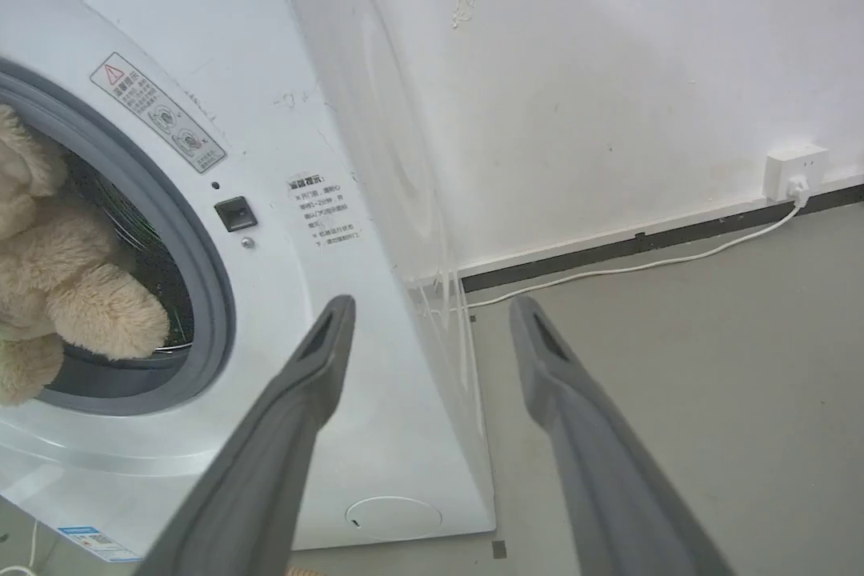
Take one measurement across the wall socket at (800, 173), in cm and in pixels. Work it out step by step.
Actual span ≈ 10.6 cm
Opposite edges: (765, 173), (823, 173)
Span in the image = 823 - 765 = 58 px
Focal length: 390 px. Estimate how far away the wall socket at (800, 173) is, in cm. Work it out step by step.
Depth = focal length * actual span / span in the image = 390 * 10.6 / 58 = 71.3 cm
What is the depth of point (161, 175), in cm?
26.1
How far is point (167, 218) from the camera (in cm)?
27.2
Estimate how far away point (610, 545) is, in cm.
5.8
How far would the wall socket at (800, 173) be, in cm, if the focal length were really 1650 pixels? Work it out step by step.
Depth = focal length * actual span / span in the image = 1650 * 10.6 / 58 = 301.6 cm
